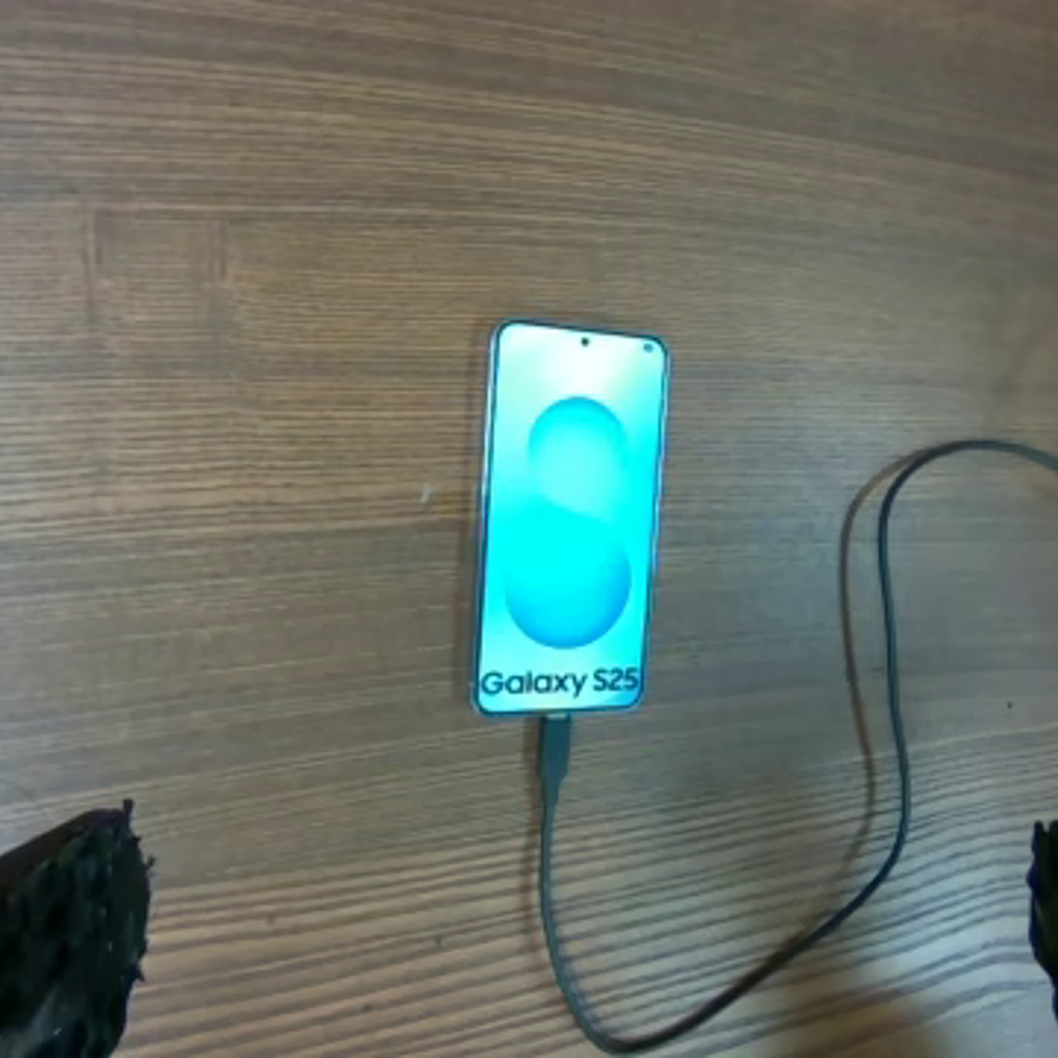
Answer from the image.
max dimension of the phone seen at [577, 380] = 5.7 inches
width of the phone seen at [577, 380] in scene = 2.7 inches
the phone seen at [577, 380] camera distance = 14.0 inches
